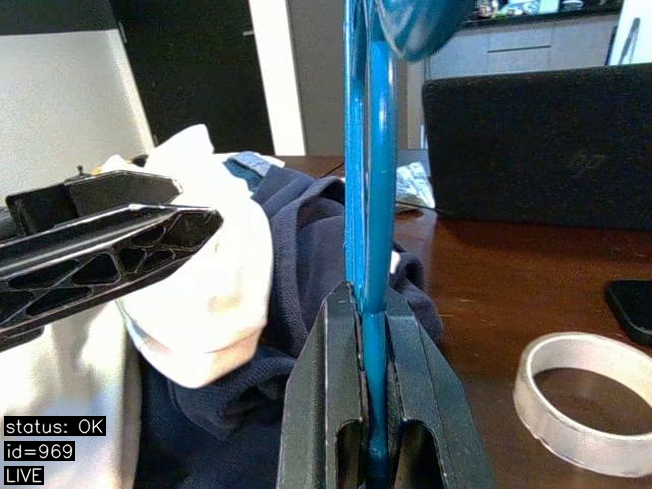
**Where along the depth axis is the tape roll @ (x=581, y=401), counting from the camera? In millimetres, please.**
Looks like 256 millimeters.

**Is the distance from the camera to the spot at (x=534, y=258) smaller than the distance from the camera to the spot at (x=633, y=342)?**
nope

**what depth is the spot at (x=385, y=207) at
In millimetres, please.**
64 millimeters, roughly.

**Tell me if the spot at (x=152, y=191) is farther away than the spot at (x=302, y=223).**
nope

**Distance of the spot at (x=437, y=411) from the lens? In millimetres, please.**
About 68 millimeters.

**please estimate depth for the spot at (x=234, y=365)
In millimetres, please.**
It's roughly 162 millimeters from the lens.

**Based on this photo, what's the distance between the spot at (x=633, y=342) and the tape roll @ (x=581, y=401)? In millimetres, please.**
Roughly 79 millimeters.

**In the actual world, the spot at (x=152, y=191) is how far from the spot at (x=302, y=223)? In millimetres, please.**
Looks like 84 millimeters.

